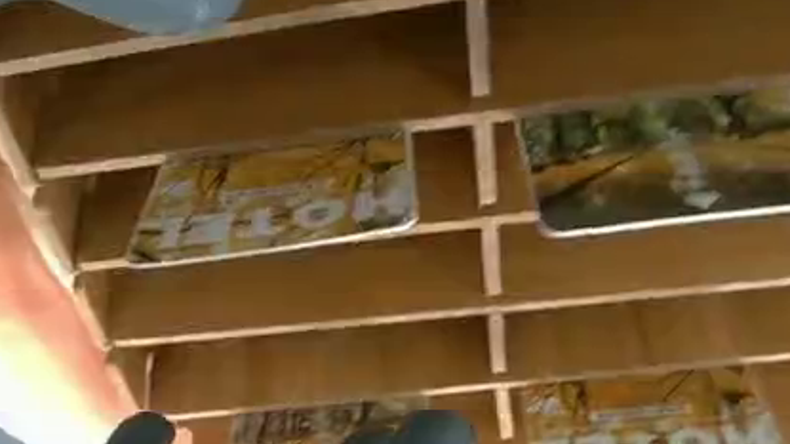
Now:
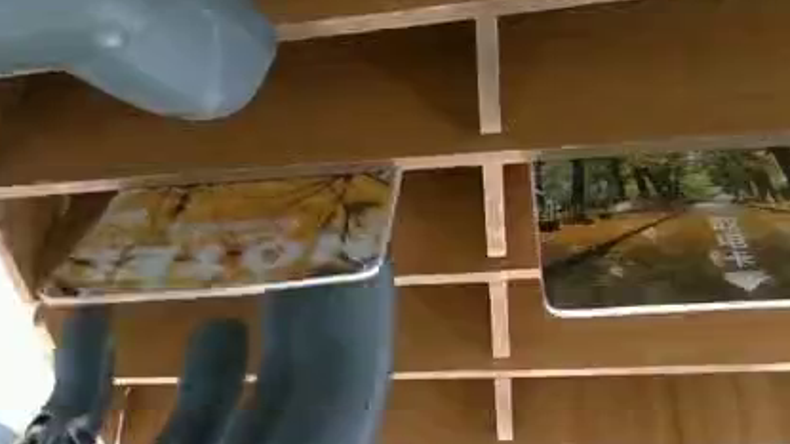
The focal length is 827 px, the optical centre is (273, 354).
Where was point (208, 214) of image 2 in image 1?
[249, 181]
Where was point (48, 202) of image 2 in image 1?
[80, 183]
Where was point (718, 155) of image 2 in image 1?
[671, 105]
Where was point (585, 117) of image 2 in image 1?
[559, 78]
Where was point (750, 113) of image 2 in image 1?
[694, 68]
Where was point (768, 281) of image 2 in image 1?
[719, 199]
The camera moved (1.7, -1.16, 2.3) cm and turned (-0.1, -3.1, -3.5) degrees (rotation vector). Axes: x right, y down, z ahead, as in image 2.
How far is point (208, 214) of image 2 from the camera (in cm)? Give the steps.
Match in image 1: (249, 181)
Lens distortion: small
Corrected for the turn = (249, 181) rotated by (0.1, 3.1, 3.5) degrees = (304, 180)
Parallax in x = 304 - 208 = 96 px
Pixels from centre = 304 - 273 = 31 px
Depth = (focal length * move right - pixels from centre * move ahead) / parallax = (827 * 1.7 - 31 * 2.3) / 96 = (1405.9 - 71.3) / 96 = 1334.6 / 96 = 13.9 cm
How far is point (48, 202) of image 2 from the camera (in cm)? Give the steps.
Match in image 1: (80, 183)
Lens distortion: small
Corrected for the turn = (80, 183) rotated by (0.1, 3.1, 3.5) degrees = (137, 173)
Parallax in x = 137 - 48 = 89 px
Pixels from centre = 137 - 273 = -136 px
Depth = (focal length * move right - pixels from centre * move ahead) / parallax = (827 * 1.7 - (-136) * 2.3) / 89 = (1405.9 - (-312.8)) / 89 = 1718.7 / 89 = 19.3 cm
